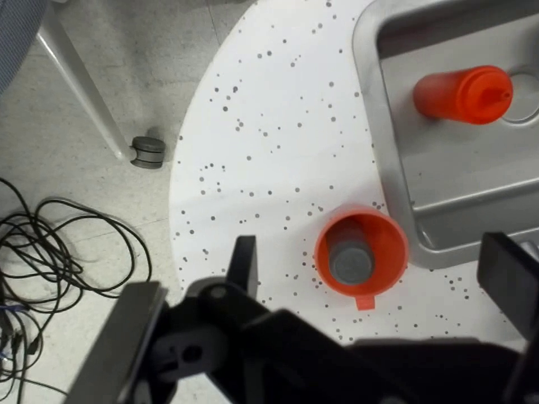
Compute the norm of the vector from the grey sink basin at (390, 156) to the orange cup at (387, 247).
=> 2.3 inches
Confirm or deny: the orange cup at (387, 247) is wider than 4.3 inches.
=> no
Can you estimate how far the grey block at (352, 265) is from the red bottle at (460, 95)?
=> 4.5 inches
